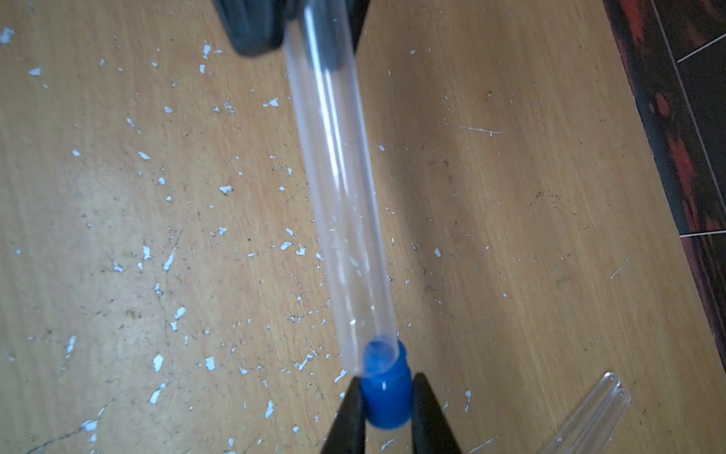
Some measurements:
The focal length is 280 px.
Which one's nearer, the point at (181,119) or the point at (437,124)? the point at (181,119)
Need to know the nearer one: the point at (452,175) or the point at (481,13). the point at (452,175)
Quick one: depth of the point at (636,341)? roughly 12.1 in
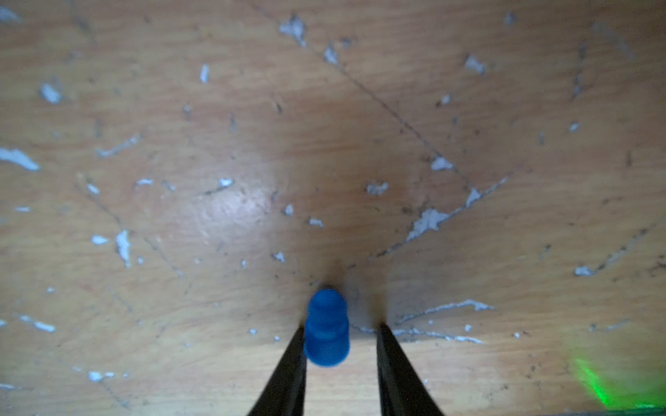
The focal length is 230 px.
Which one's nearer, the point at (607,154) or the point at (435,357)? the point at (607,154)
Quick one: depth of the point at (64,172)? roughly 2.6 in
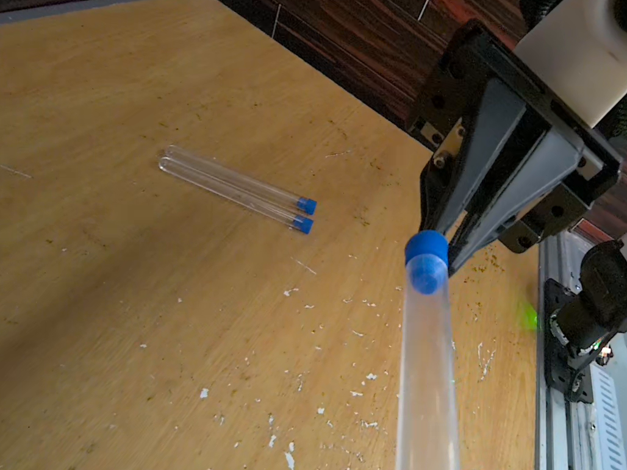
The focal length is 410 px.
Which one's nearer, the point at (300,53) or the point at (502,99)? the point at (502,99)
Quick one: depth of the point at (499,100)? roughly 6.5 in
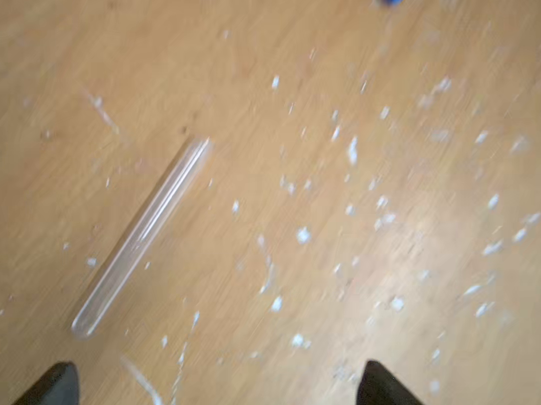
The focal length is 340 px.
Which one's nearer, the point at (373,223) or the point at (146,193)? the point at (146,193)
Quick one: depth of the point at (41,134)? roughly 8.7 in
